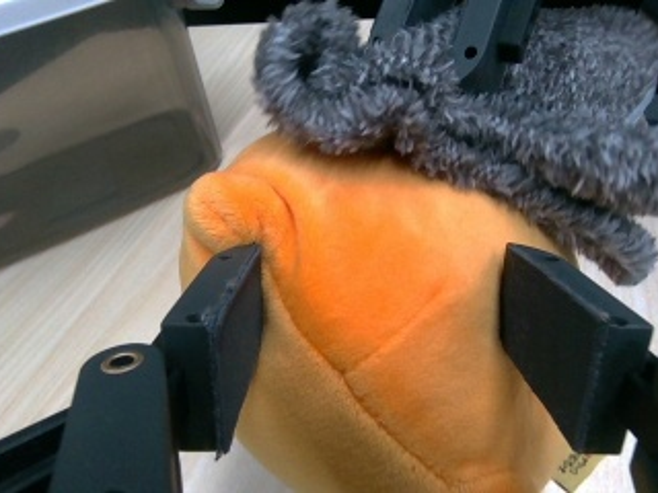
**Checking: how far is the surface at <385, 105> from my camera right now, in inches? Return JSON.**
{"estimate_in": 3.9}

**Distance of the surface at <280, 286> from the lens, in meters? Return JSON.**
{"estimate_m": 0.092}

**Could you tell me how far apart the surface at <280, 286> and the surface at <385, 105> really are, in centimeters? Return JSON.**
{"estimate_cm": 4.6}

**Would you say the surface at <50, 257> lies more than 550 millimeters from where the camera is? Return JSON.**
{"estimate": false}

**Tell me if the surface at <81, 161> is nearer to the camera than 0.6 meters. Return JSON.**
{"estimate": true}

